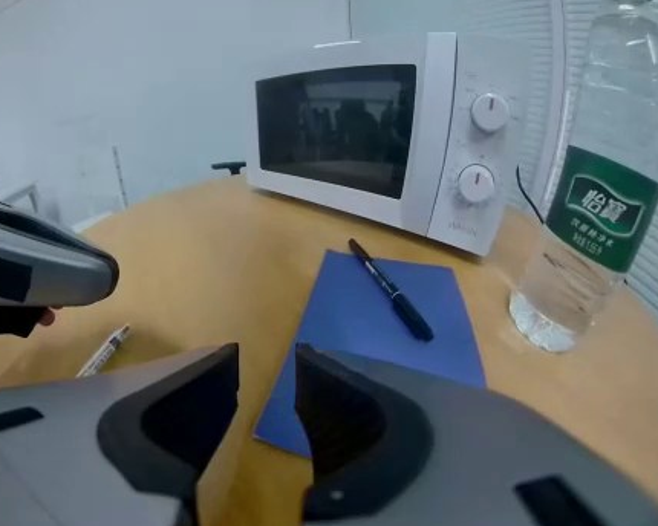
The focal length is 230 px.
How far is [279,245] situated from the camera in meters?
0.29

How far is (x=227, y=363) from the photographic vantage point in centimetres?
8.7

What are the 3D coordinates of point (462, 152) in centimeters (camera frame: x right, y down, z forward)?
(15.1, -11.4, 23.0)

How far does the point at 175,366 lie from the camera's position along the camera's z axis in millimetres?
69

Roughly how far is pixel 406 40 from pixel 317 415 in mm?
336

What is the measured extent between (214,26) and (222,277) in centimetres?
161.5

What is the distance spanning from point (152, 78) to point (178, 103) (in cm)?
23.5

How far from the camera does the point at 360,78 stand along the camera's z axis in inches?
9.55

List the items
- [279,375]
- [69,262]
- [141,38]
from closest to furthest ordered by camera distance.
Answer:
1. [69,262]
2. [279,375]
3. [141,38]

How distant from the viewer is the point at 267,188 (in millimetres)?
418

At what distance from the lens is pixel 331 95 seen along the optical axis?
0.27 metres

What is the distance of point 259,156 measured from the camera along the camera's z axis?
392 millimetres

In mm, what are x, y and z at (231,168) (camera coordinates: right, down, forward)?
(-564, -561, 1215)

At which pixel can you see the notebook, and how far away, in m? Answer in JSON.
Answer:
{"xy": [371, 334], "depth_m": 0.192}

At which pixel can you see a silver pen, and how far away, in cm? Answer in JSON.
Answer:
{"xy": [104, 352], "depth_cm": 12.4}

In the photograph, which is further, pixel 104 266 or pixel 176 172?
pixel 176 172

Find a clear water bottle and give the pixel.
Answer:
(592, 211)

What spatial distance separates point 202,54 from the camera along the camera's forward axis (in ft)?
2.97

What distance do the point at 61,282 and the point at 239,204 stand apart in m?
0.36

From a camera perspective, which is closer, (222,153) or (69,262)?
(69,262)
